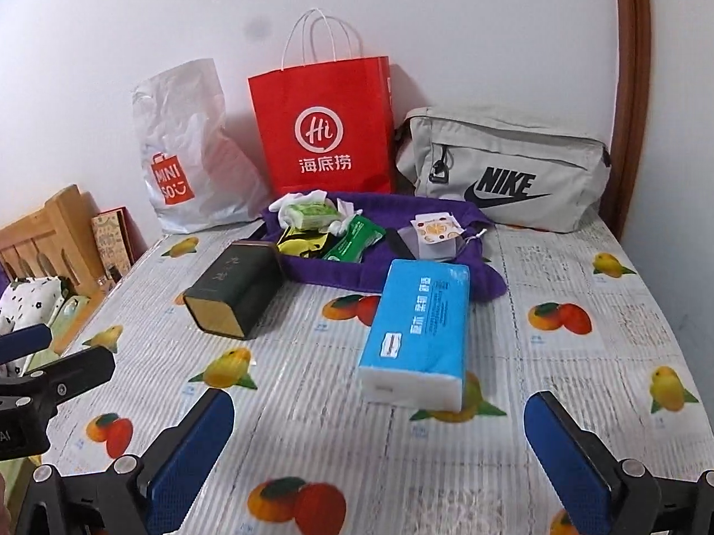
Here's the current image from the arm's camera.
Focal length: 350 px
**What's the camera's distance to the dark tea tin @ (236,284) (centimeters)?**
37.1 cm.

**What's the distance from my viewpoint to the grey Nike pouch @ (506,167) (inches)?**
19.4 in.

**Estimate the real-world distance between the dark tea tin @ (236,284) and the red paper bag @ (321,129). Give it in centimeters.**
32.5 cm.

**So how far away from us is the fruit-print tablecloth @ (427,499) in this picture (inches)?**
9.3 in.

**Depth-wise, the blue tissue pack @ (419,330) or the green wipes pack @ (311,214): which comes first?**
The blue tissue pack.

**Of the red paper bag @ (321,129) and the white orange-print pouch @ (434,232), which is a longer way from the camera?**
The red paper bag.

